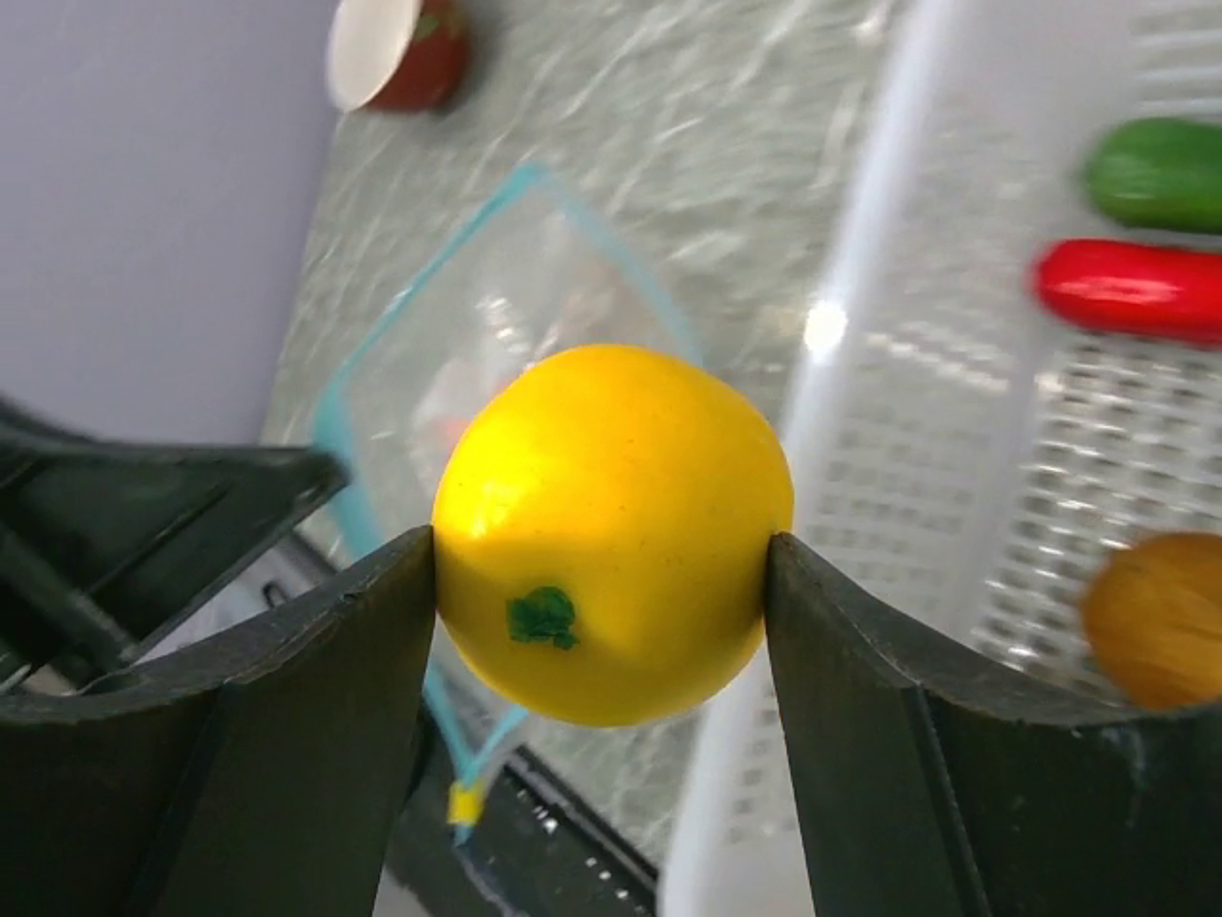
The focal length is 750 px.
Judging by eye, the yellow round is 0.126 m from the camera.
For the yellow round, the width is 0.061 m.
The distance from the camera to the red pepper seen at [1104, 285] is 0.237 m.
The estimated distance from the yellow round seen at [617, 491] to the red pepper seen at [1104, 285] is 0.199 m.
